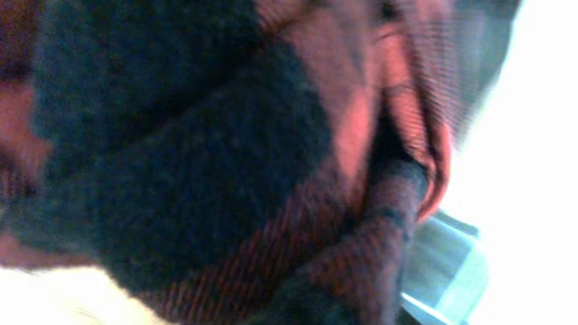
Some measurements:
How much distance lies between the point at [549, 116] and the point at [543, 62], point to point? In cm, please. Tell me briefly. I get 9.7 cm.
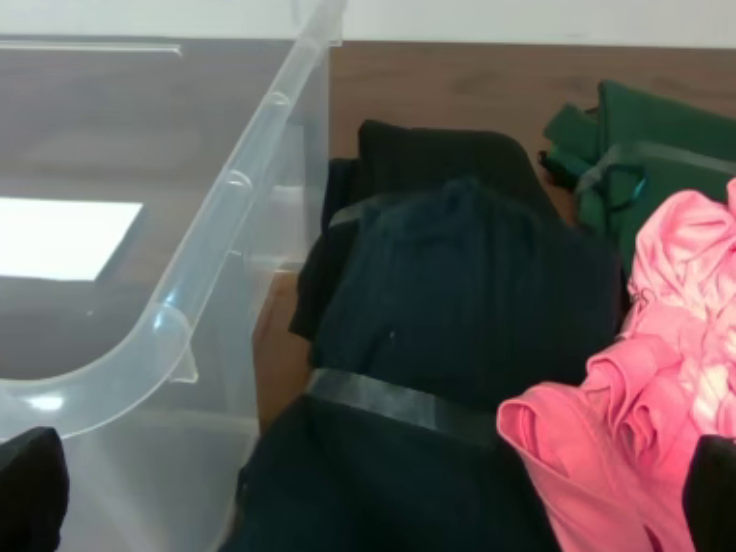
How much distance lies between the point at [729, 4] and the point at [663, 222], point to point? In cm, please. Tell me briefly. I get 37.4 cm.
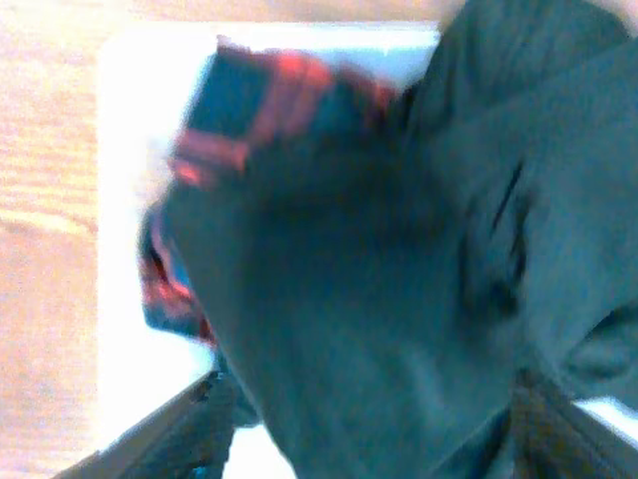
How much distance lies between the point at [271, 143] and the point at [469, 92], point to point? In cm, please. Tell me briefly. I get 12.8 cm.
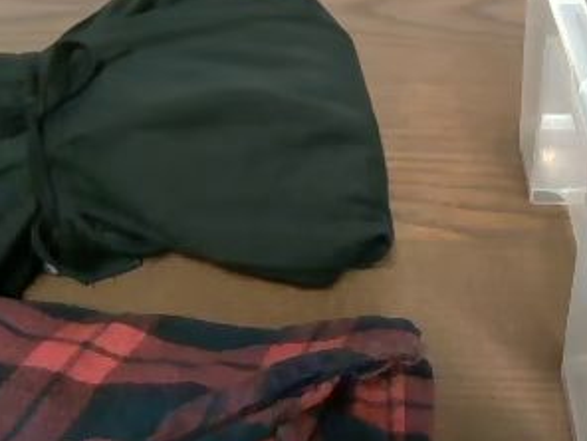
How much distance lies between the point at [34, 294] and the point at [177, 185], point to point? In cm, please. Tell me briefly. I get 8.3 cm.
